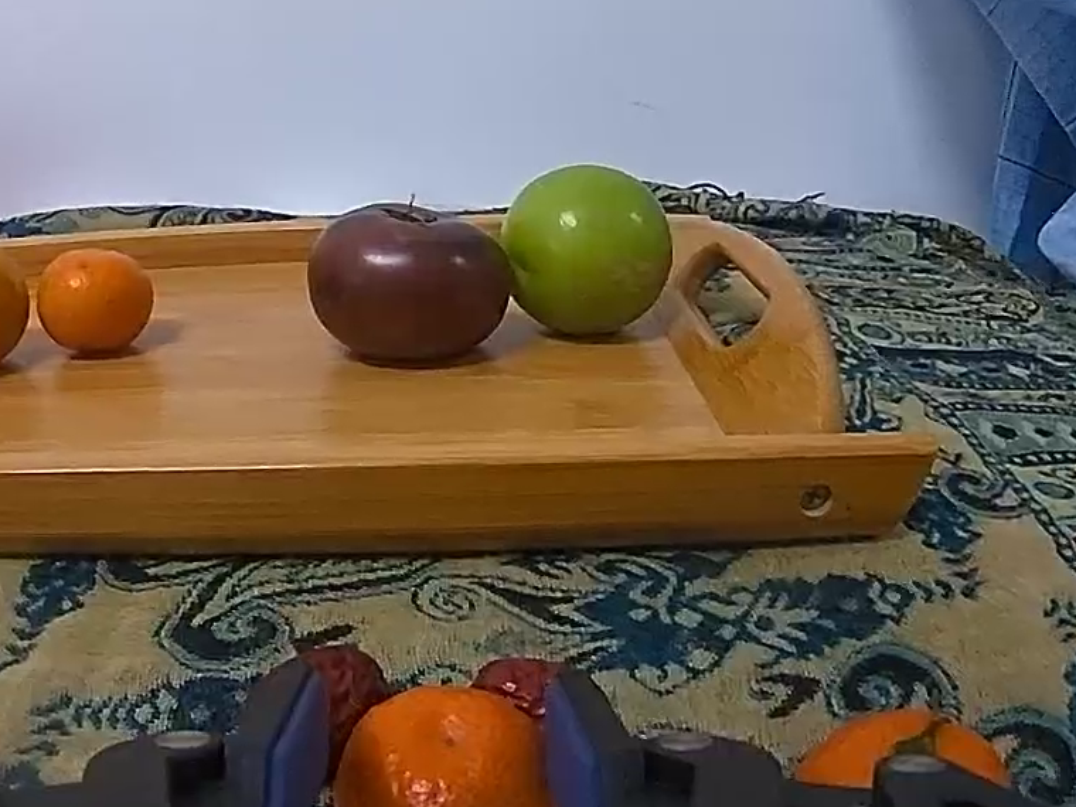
In the comparison between the tangerine near 439,789 and the green apple, the closer to the camera is the tangerine.
In the comparison between the dark purple fruit near 408,285 and the wooden tray, the closer to the camera is the wooden tray.
The true width of the green apple is 2.1 in.
